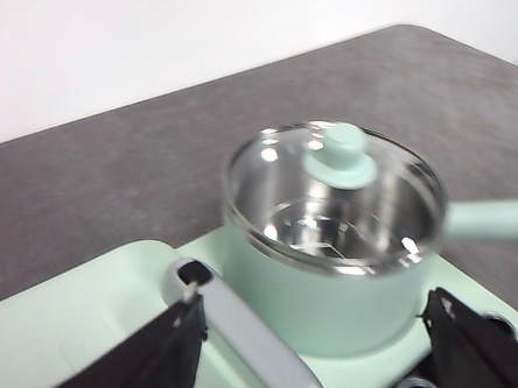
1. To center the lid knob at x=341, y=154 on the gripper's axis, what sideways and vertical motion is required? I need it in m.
right: 0.015 m; down: 0.034 m
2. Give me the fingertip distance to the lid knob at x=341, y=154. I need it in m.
0.227 m
